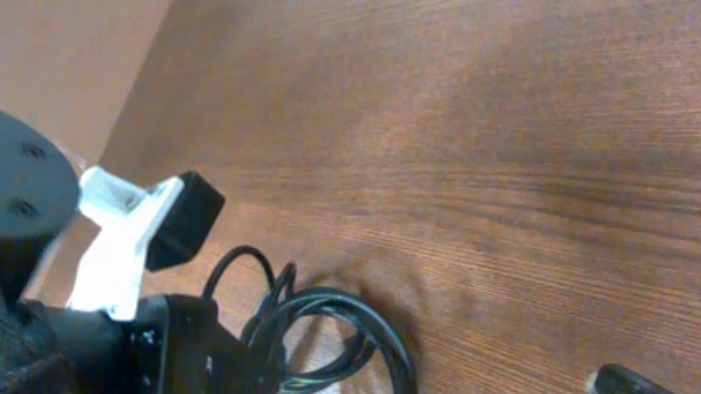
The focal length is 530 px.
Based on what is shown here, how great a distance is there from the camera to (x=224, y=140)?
22.64 inches

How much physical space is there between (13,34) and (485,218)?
803 millimetres

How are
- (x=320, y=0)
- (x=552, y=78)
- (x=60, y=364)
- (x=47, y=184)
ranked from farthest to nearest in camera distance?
(x=320, y=0) → (x=552, y=78) → (x=47, y=184) → (x=60, y=364)

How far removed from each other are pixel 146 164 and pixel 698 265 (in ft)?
2.135

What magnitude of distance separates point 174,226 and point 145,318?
4.6 centimetres

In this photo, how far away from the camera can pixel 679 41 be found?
0.267 metres

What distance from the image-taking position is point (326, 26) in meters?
0.517

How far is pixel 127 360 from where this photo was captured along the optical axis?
0.207 metres

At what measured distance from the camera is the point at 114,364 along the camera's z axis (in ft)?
0.661

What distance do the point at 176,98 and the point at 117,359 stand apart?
583mm

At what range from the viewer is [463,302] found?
0.294 metres

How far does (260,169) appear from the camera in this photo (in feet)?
1.635

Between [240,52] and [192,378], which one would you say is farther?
[240,52]

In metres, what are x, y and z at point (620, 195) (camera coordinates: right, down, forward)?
(0.131, -0.001, 0.257)

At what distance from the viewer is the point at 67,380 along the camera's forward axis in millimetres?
91

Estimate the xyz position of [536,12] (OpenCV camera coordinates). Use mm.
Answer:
(119, -119, 339)

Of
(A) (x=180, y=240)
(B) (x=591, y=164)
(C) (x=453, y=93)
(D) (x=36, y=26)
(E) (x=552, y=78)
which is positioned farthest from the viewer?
(D) (x=36, y=26)

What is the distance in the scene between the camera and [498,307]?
278 mm

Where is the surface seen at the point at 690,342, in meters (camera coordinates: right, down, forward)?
(0.137, 0.059, 0.215)

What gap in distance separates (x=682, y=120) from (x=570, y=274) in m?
0.089

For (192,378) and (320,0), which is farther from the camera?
(320,0)

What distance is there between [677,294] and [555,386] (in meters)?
0.066
